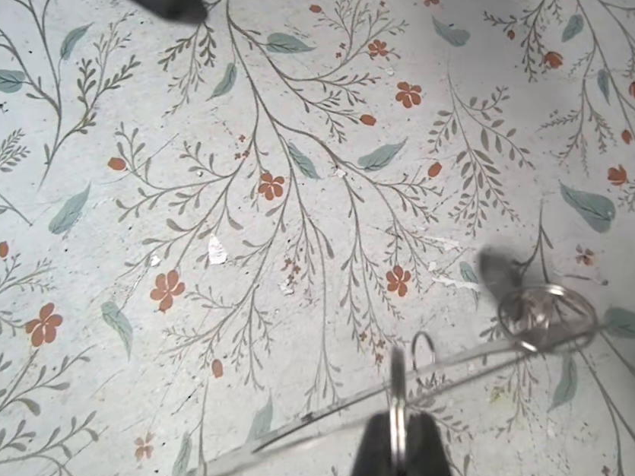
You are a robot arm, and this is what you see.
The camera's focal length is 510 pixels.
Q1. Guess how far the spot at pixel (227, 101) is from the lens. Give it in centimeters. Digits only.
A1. 31.7

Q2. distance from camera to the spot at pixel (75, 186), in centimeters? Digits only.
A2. 32.0

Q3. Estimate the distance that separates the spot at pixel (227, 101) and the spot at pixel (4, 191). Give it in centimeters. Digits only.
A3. 13.1

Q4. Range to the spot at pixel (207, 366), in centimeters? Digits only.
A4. 28.5

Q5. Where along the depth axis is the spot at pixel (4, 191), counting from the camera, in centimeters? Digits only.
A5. 32.6

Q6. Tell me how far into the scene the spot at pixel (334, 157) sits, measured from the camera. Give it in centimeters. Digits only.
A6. 29.8

